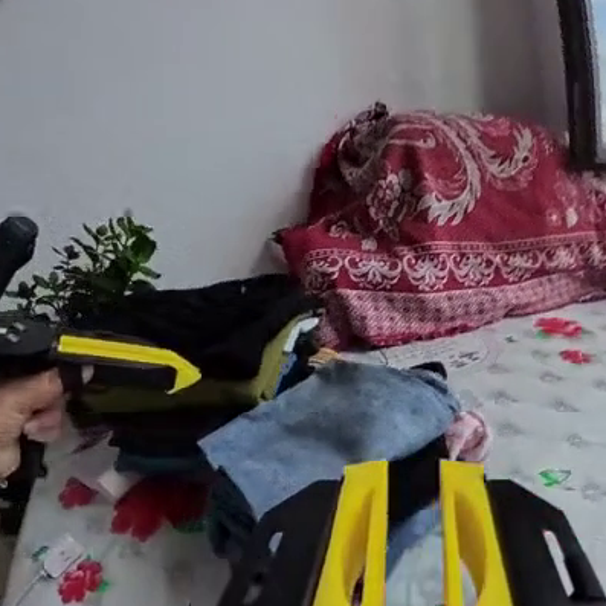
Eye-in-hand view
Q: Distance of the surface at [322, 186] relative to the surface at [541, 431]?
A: 92.5 cm or so.
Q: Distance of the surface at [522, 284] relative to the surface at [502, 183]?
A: 25.9 cm or so.
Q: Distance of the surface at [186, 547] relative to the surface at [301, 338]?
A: 31.5 cm or so.
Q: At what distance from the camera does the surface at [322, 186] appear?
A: It's 126.4 cm away.
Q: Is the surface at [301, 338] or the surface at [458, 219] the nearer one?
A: The surface at [301, 338] is in front.
